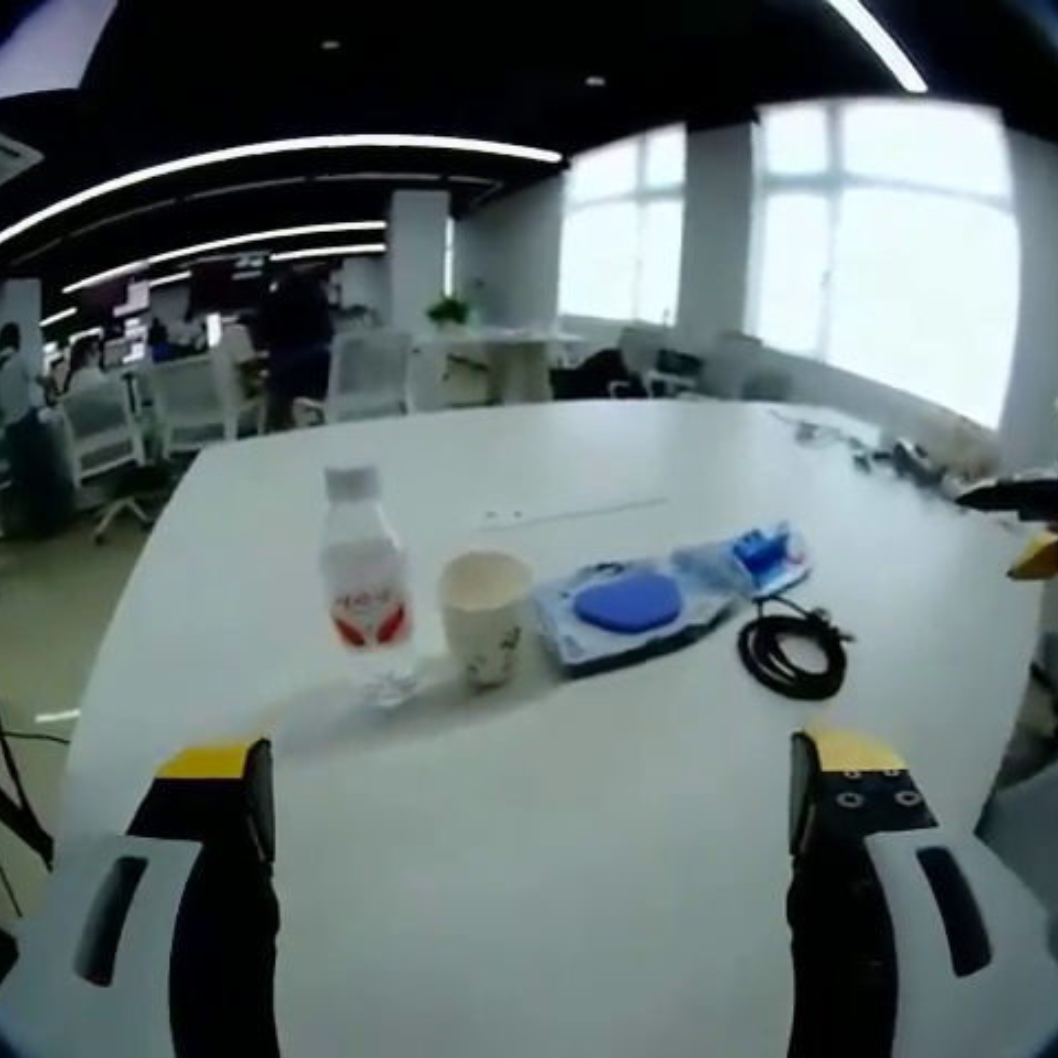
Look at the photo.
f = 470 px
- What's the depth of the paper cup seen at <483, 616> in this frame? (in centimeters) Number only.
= 30
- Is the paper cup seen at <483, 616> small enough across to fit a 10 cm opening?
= Yes.
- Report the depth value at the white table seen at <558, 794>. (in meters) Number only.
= 0.26
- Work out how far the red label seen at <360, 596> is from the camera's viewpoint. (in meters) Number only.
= 0.26
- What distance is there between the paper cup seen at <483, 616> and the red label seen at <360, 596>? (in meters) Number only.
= 0.08
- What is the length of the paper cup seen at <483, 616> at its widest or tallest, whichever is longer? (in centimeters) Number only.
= 10
